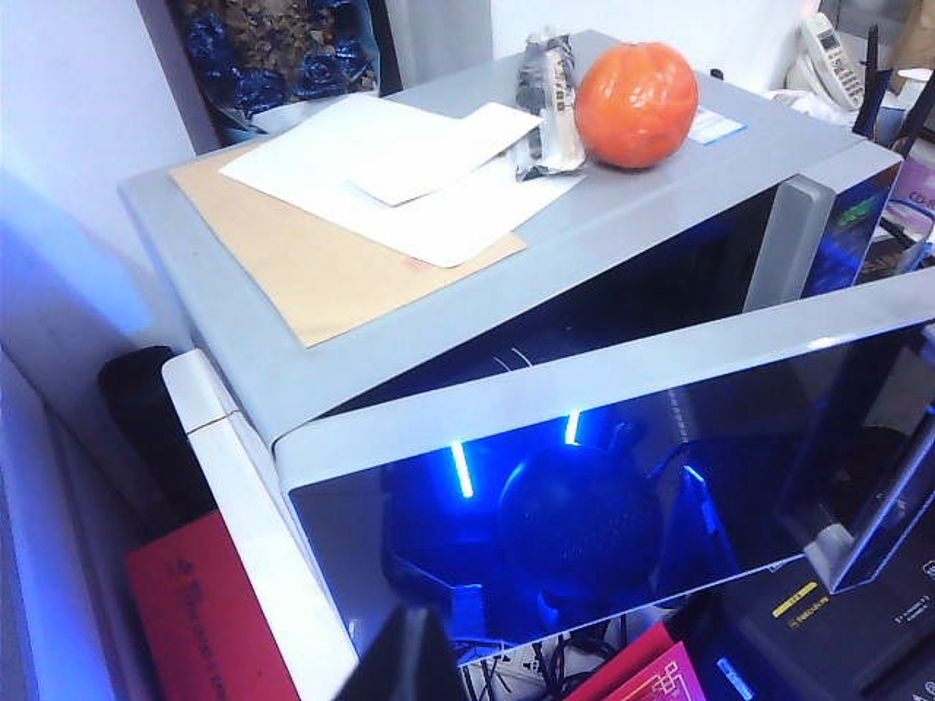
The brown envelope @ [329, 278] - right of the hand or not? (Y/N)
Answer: N.
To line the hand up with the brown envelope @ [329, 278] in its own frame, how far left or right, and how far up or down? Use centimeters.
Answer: Left 7.9 centimetres / down 6.6 centimetres.
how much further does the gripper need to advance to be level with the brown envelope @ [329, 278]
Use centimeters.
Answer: 28.4 centimetres.
